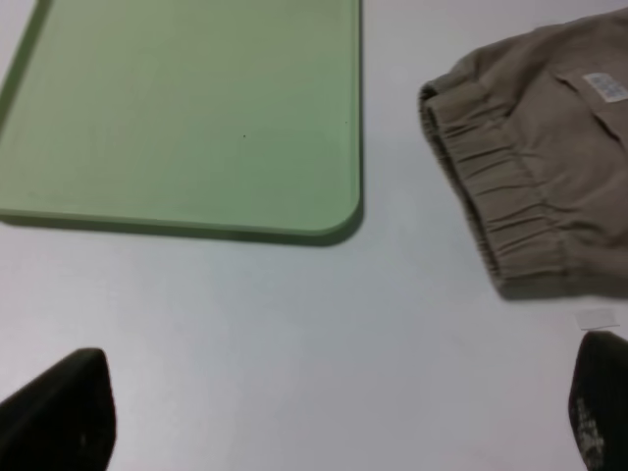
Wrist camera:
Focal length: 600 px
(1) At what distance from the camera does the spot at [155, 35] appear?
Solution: 49.9 cm.
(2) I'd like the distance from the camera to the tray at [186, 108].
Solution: 46.1 cm.
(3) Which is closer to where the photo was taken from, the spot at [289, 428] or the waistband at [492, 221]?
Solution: The spot at [289, 428].
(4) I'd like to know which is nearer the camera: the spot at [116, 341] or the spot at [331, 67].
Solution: The spot at [116, 341].
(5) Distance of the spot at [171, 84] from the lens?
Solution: 47.2 cm.
